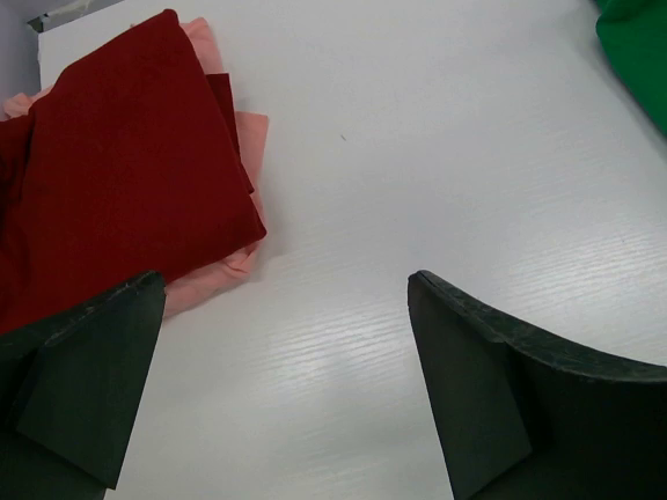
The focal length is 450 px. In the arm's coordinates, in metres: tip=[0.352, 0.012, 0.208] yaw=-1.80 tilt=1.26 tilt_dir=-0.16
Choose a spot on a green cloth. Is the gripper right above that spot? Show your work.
Green cloth: at (639, 39)
Going straight down, the gripper lands at: (353, 344)
Gap right in the picture ~ 0.228 m
Gap up in the picture ~ 0.211 m
Picture right, in the arm's axes = (cos(yaw), sin(yaw)) = (cos(-1.80), sin(-1.80)) = (-0.227, -0.974)
Picture up, in the arm's axes = (-sin(yaw), cos(yaw)) = (0.974, -0.227)
Move = gap right * picture right + gap up * picture up = 0.228 * (-0.227, -0.974) + 0.211 * (0.974, -0.227) = (0.154, -0.270) m
New position = tip + move = (0.352, 0.012) + (0.154, -0.270) = (0.506, -0.258) m
Length of the move = sqrt(0.154**2 + (-0.270)**2) = 0.311 m
Lined up (within 0.02 m)? 0.311 >= 0.02, so no
